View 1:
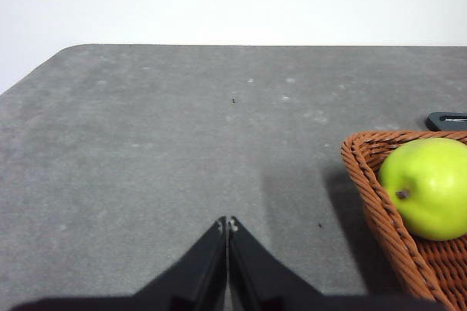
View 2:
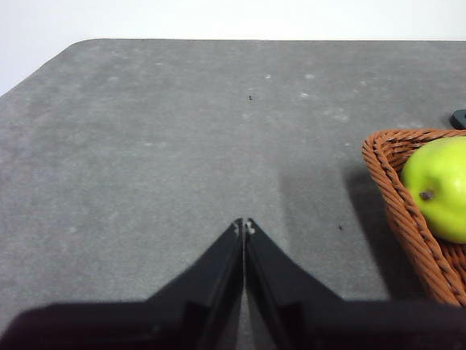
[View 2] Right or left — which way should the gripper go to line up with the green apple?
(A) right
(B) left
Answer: A
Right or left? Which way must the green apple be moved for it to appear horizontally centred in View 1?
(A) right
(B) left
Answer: B
